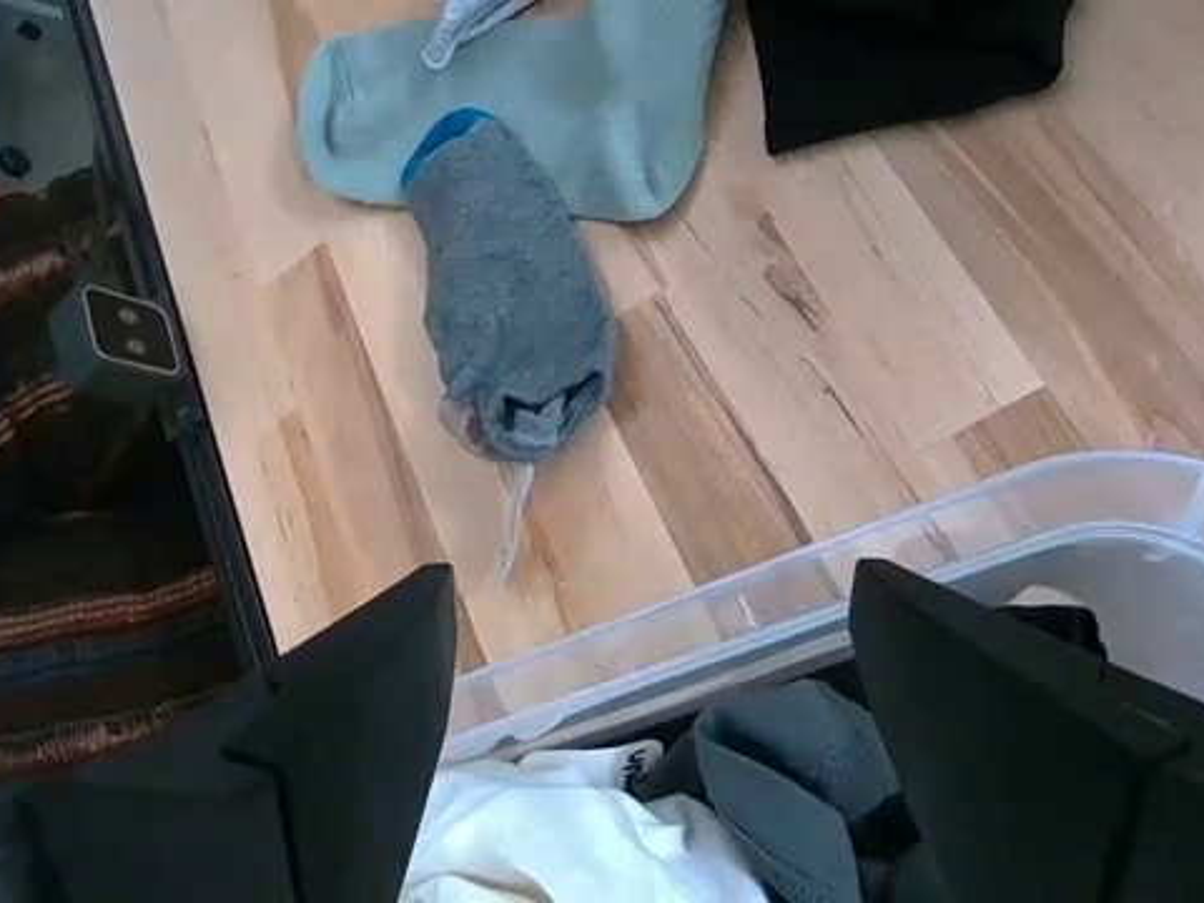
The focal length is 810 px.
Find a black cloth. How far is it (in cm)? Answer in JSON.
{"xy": [871, 63], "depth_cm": 27.6}
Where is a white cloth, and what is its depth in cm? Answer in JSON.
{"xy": [538, 831], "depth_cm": 16.5}
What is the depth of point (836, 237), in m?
0.29
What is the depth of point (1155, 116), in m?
0.25
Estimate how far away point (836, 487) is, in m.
0.27
